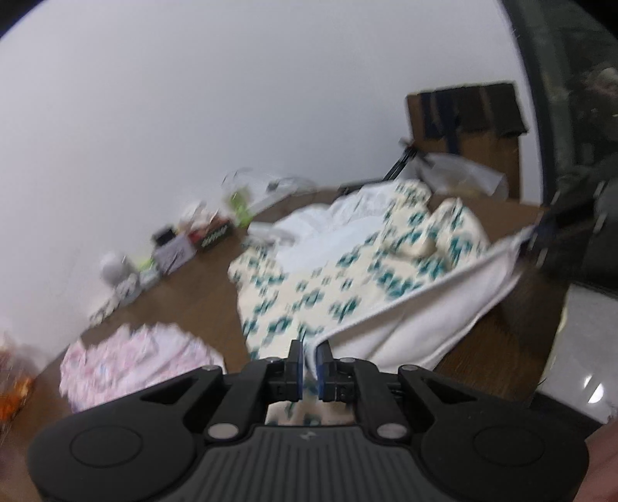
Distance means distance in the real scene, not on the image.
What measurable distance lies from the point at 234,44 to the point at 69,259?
0.773 m

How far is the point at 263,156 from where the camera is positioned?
789 millimetres

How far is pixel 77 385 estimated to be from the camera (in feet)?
0.846

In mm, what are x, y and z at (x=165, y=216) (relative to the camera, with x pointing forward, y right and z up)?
(687, -374, 168)

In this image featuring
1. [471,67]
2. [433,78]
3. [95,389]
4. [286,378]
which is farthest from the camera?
[433,78]

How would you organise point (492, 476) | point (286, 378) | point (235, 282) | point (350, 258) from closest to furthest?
point (492, 476), point (286, 378), point (350, 258), point (235, 282)

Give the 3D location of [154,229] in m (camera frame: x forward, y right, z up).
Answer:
(0.679, -0.404, 0.131)

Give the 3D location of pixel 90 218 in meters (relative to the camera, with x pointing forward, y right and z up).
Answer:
(0.571, -0.551, 0.155)

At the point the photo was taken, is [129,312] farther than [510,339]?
Yes

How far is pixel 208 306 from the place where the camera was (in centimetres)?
43.7

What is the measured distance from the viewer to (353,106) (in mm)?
922

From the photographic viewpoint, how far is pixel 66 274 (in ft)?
1.831

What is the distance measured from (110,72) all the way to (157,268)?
57.0cm

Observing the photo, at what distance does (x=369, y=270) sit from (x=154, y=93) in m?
0.722

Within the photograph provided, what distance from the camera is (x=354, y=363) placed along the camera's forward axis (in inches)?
4.22

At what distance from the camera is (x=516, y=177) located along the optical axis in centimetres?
60.3

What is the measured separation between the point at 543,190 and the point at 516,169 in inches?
13.04

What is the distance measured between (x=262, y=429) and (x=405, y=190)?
45.9 centimetres

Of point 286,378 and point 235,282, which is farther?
point 235,282

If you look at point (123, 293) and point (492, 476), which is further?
point (123, 293)

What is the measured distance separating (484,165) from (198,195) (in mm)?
820

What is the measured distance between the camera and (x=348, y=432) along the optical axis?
2.33 inches

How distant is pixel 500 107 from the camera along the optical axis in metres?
0.546
